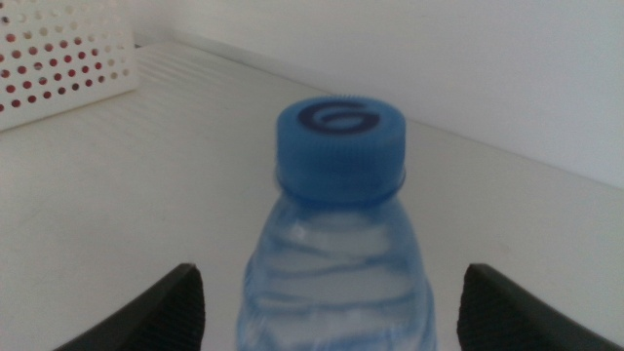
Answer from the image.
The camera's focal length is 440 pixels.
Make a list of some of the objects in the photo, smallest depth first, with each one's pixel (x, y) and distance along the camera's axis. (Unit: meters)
clear plastic water bottle: [335, 264]; 0.301 m
white perforated plastic basket: [57, 56]; 0.464 m

